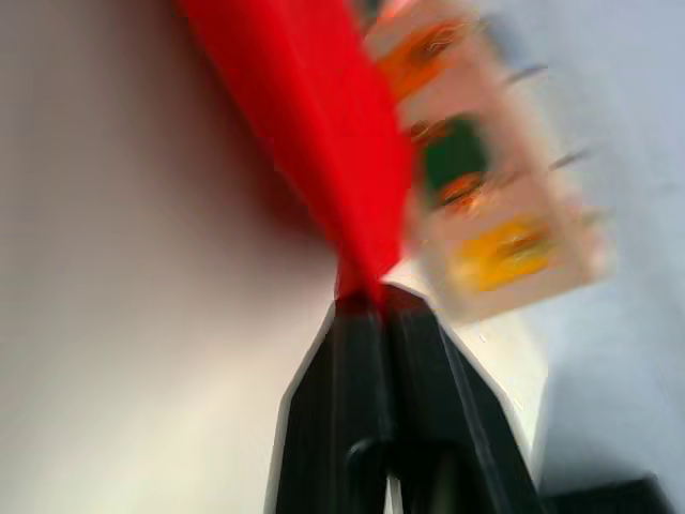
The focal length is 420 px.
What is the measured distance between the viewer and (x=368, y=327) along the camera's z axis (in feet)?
0.23

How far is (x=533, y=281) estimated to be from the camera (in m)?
0.38

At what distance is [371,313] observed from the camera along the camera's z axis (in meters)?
0.07

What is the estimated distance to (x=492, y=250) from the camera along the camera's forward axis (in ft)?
1.29

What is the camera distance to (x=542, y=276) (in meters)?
0.38

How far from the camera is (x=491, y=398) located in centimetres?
6.4
